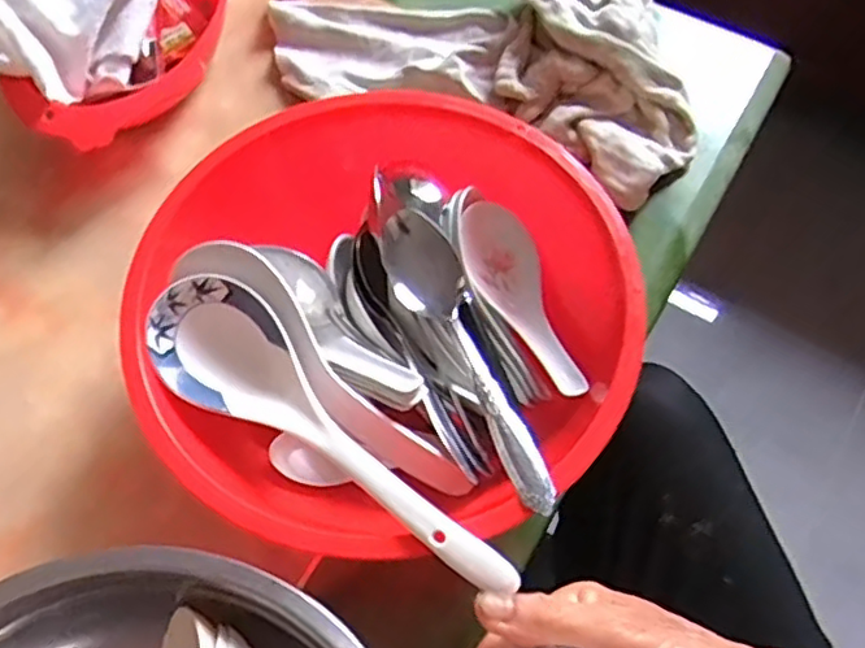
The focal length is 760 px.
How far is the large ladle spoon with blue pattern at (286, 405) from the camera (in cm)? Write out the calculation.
Edge pixels: (181, 276), (500, 593)
Real size across the view: about 20.9 cm
Size in pixels = sqrt((500 - 181)^2 + (593 - 276)^2) = 450 px
Depth = focal length * real size / size in pixels = 760 * 20.9 / 450 = 35.3 cm
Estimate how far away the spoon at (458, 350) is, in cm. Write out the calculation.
Edge pixels: (403, 209), (533, 513)
Real size across the view: about 16.1 cm
Size in pixels = sqrt((533 - 403)^2 + (513 - 209)^2) = 331 px
Depth = focal length * real size / size in pixels = 760 * 16.1 / 331 = 37.0 cm
